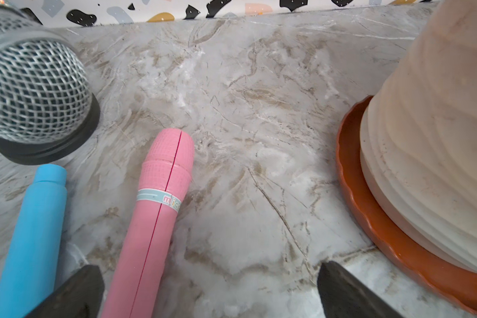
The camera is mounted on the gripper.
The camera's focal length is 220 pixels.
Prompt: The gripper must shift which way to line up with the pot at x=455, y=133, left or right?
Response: right

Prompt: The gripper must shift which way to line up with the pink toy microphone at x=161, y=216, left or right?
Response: left

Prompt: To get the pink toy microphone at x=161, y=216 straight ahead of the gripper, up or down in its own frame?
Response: down

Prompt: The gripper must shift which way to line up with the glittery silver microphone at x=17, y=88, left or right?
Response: left

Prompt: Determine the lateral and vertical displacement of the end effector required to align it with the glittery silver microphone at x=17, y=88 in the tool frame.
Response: 75 mm left / 68 mm up

